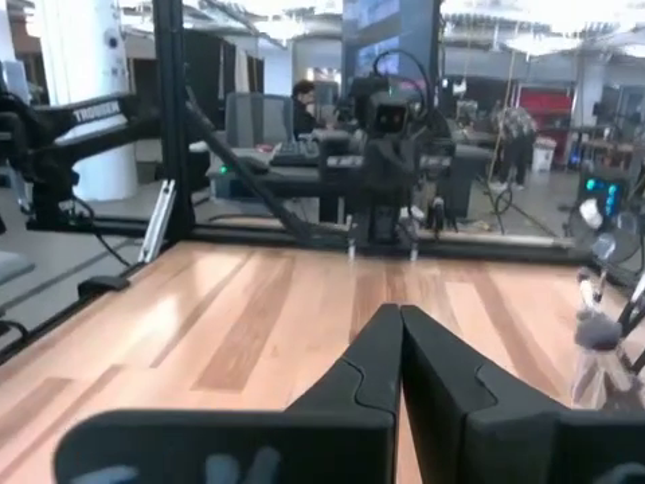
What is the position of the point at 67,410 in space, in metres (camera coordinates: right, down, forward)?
(-0.203, 0.135, 0.362)

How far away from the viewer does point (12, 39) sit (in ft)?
13.413

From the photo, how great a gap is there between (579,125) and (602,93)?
1.168ft

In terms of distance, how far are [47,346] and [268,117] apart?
283.3 cm

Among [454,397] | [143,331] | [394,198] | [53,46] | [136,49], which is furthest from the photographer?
[136,49]

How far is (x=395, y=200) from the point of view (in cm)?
72.9

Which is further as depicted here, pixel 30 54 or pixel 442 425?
pixel 30 54

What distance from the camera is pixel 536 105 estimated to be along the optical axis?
13.991 ft

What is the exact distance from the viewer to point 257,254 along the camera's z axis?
73.2cm

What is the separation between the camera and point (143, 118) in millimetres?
812

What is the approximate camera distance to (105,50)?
13.386ft

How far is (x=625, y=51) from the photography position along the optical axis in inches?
154.59

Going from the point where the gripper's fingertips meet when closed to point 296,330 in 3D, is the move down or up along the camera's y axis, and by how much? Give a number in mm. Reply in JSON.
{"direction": "down", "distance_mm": 81}

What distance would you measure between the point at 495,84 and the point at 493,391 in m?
4.965

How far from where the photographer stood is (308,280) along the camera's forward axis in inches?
25.08

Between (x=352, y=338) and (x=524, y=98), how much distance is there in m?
4.594

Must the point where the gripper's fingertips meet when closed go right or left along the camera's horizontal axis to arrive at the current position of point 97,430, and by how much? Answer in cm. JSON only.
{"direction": "left", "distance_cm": 3.8}

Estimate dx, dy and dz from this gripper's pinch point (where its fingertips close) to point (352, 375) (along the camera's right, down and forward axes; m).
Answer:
(-0.014, 0.002, -0.040)

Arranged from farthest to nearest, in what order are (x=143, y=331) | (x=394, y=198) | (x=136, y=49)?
1. (x=136, y=49)
2. (x=394, y=198)
3. (x=143, y=331)

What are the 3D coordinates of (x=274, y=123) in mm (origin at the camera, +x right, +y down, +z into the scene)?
(-336, -854, 3161)

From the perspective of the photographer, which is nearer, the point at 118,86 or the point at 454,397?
the point at 454,397

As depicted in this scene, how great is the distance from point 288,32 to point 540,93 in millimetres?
2589

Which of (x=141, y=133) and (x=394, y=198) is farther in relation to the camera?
(x=141, y=133)

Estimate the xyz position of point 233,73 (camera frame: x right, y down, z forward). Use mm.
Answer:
(-850, -1622, 4253)

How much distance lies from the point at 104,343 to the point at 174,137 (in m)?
0.386

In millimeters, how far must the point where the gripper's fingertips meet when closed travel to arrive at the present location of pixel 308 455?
75

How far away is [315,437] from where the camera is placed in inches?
1.39
